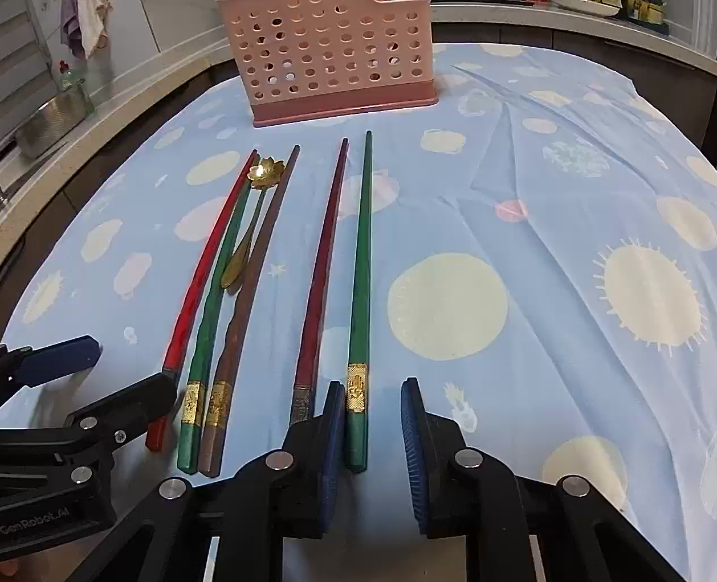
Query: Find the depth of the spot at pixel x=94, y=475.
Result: ~7.7 centimetres
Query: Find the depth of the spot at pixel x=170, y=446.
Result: ~12.3 centimetres
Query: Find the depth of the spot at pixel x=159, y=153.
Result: ~34.8 centimetres
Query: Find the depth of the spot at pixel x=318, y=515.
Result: ~6.3 centimetres
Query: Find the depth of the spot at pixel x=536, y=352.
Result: ~12.3 centimetres
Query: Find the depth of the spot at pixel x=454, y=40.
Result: ~58.5 centimetres
